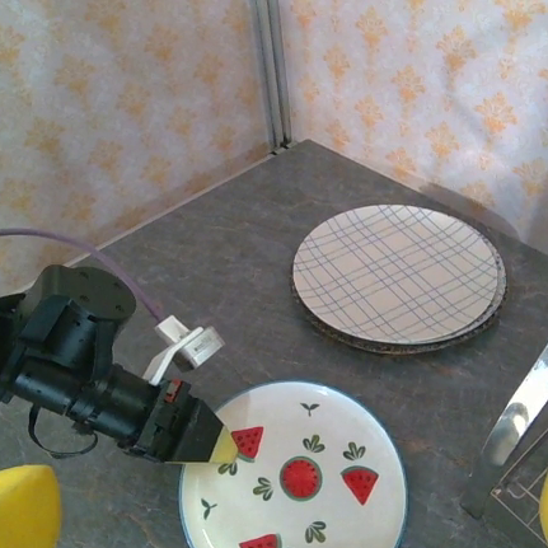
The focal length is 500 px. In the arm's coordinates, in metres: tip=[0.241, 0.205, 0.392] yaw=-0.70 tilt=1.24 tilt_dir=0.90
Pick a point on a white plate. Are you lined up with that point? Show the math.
White plate: pixel (323, 546)
Going straight down, the gripper lands: below the picture
Offset right in the picture: about -0.008 m
Offset up in the picture: about 0.111 m
Picture right, in the arm's axes = (cos(yaw), sin(yaw)) = (cos(-0.70), sin(-0.70)) = (0.765, -0.644)
Picture up, in the arm's axes = (-sin(yaw), cos(yaw)) = (0.644, 0.765)
Move = offset right * picture right + offset up * picture up = -0.008 * (0.765, -0.644) + 0.111 * (0.644, 0.765) = (0.065, 0.090) m
New position = tip + move = (0.241, 0.205) + (0.065, 0.090) = (0.306, 0.295) m
Distance to move = sqrt(0.065^2 + 0.090^2) = 0.111 m
Lined up (within 0.02 m)? 0.111 >= 0.02, so no
